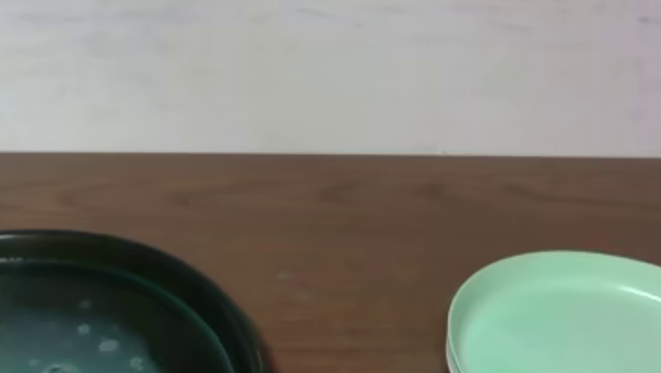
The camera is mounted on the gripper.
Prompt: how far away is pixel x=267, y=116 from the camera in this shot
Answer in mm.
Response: It's roughly 605 millimetres from the lens.

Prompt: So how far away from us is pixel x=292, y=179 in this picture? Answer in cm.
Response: Depth: 57.0 centimetres.

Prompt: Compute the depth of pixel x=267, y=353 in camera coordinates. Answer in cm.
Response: 34.8 centimetres or so.

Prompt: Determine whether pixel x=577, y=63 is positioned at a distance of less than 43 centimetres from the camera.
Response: No.

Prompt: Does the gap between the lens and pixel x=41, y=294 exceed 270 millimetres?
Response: Yes.

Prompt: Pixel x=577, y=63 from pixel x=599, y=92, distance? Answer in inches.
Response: Roughly 1.5 inches.

